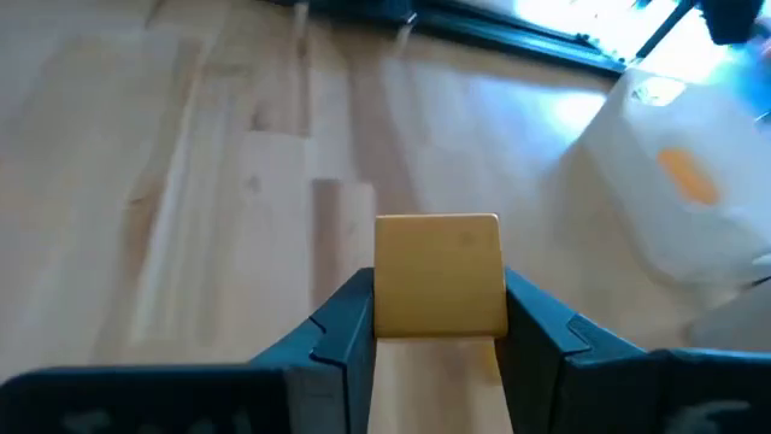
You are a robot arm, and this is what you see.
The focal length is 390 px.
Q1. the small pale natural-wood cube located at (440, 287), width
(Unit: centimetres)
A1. 3.0 cm

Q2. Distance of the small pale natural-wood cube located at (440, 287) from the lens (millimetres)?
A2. 90 mm

